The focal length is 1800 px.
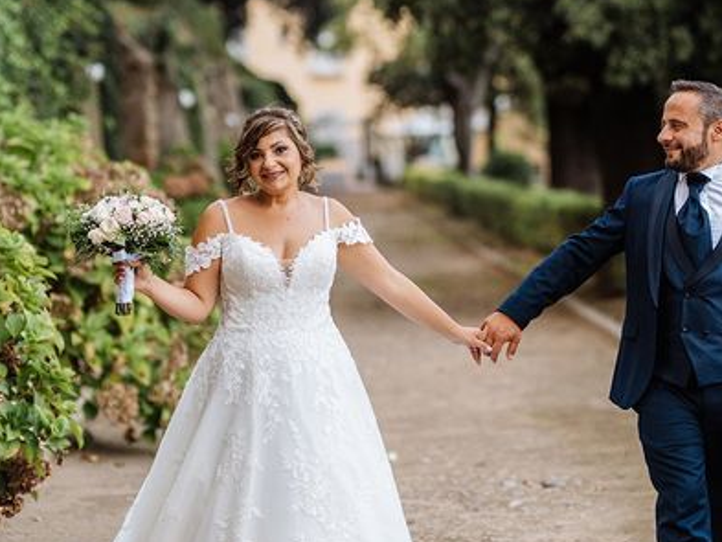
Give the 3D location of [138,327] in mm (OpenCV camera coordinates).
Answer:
(-1174, 301, 9540)

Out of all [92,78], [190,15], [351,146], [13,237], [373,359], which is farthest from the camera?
[351,146]

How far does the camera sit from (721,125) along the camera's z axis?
577cm

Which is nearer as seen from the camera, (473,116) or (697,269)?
(697,269)

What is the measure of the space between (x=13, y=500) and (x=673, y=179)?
9.46 ft

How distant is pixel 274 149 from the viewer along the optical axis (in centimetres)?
604

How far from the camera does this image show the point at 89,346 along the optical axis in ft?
30.3

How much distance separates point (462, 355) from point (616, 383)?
8983mm

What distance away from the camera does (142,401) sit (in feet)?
31.9

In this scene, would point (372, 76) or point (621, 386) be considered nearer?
point (621, 386)

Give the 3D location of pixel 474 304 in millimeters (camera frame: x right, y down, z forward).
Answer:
(1196, 347, 18944)

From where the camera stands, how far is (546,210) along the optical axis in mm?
23764

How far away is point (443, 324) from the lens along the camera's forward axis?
249 inches

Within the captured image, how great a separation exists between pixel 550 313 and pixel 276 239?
12.1 meters

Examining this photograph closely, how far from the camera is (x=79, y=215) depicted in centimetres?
610

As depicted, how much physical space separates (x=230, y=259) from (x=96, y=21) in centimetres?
1474

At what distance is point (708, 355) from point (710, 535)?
0.57 m

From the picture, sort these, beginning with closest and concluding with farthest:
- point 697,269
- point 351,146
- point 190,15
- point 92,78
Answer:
point 697,269 → point 92,78 → point 190,15 → point 351,146

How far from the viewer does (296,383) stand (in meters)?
5.91

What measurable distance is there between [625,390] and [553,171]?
2140 centimetres

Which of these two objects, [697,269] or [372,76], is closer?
[697,269]

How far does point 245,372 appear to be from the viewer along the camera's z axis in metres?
5.97

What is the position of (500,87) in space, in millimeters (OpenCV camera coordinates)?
(3266, -4298, 42197)
